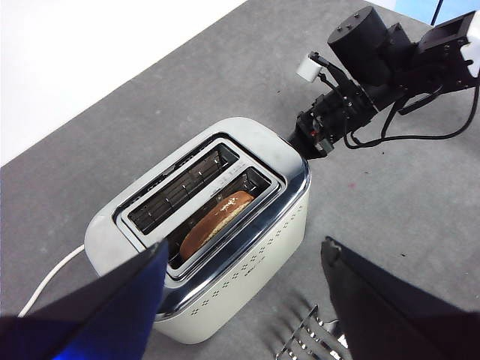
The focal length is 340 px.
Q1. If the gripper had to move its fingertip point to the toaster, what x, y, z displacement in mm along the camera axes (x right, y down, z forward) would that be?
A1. [-10, -57, 277]

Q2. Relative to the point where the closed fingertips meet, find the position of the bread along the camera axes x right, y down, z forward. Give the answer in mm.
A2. [-18, 4, 240]

